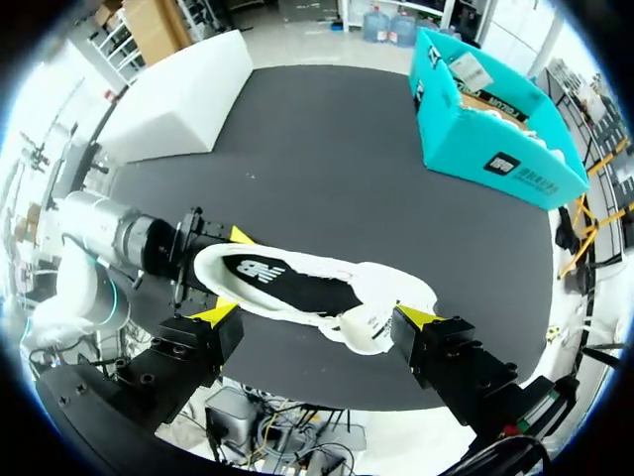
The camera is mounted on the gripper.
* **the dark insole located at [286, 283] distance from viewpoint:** 26cm
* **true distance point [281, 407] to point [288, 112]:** 117cm
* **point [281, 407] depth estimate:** 76cm
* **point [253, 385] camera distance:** 26cm
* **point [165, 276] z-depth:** 22cm
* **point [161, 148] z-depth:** 34cm
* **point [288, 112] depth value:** 37cm
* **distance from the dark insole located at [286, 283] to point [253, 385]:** 19cm
